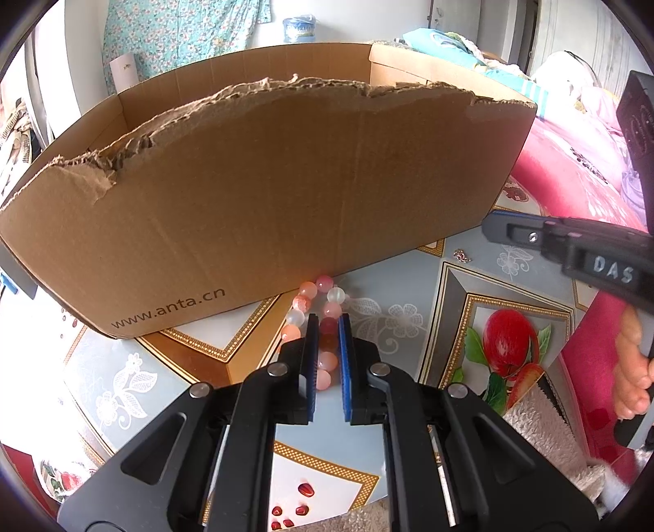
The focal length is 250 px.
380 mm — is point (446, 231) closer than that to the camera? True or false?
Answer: True.
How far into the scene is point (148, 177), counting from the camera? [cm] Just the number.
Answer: 5.9
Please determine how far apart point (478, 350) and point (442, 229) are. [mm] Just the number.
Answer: 84
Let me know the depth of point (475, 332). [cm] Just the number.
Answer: 12.8
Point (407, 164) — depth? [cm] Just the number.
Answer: 9.9
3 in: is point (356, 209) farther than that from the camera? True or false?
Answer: True.
